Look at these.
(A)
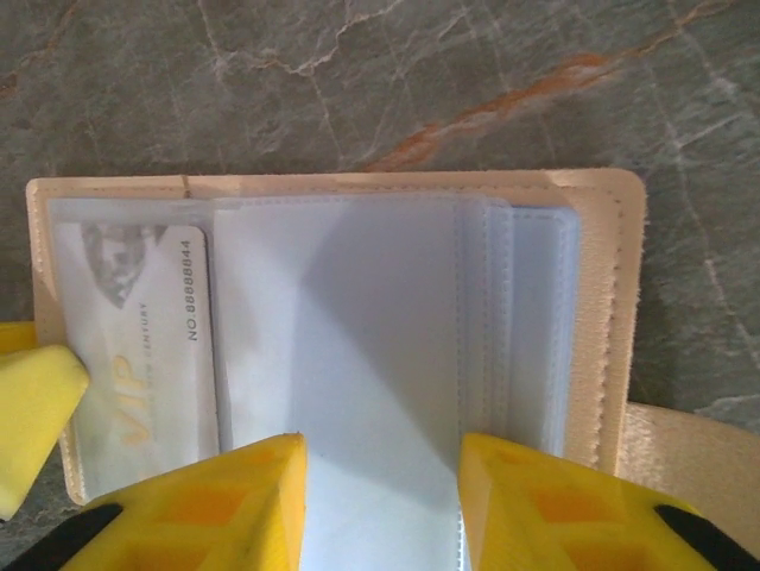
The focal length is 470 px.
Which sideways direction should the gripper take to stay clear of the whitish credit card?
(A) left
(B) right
B
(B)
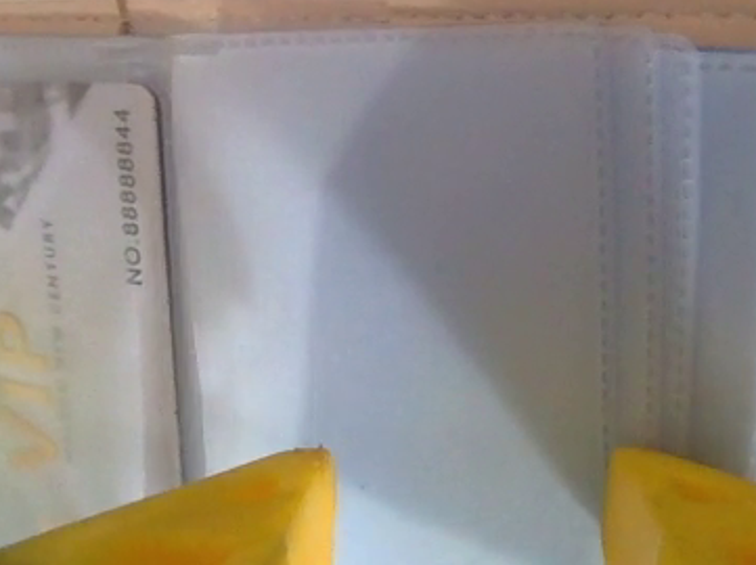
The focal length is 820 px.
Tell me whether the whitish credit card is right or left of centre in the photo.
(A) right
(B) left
B
